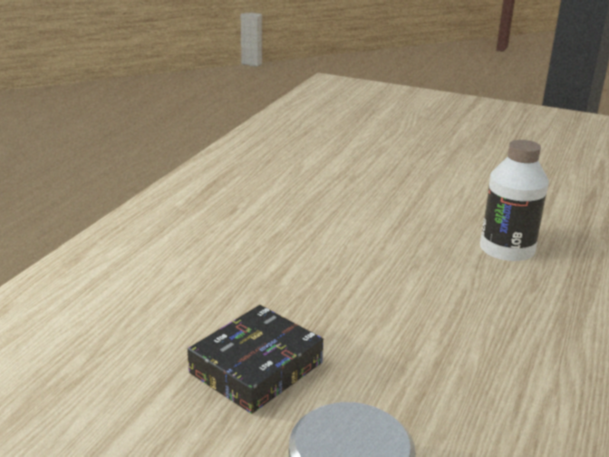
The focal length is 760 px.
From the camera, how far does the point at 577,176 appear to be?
38.74 inches

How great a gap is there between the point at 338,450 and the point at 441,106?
798 mm

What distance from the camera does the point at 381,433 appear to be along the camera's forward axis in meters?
0.52

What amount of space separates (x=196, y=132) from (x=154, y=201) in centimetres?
194.7

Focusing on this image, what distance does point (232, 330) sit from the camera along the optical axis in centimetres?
63.4

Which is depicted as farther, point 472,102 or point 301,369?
point 472,102

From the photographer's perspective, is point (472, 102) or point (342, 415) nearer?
point (342, 415)

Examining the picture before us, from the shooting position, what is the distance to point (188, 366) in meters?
0.62

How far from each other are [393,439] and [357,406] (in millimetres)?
38

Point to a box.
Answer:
(255, 357)

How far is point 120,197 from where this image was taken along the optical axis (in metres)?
2.33

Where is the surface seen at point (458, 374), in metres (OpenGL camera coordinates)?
(0.126, -0.120, -0.635)

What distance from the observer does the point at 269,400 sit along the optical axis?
597 mm

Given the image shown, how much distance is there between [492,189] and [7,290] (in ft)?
1.61

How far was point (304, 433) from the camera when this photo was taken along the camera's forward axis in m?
0.52

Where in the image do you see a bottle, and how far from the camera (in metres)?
(515, 204), 0.766 metres

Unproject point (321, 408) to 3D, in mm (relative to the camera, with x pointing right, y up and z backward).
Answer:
(12, -128, -543)

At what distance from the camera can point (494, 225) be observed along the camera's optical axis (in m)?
0.79

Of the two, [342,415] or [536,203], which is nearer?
[342,415]
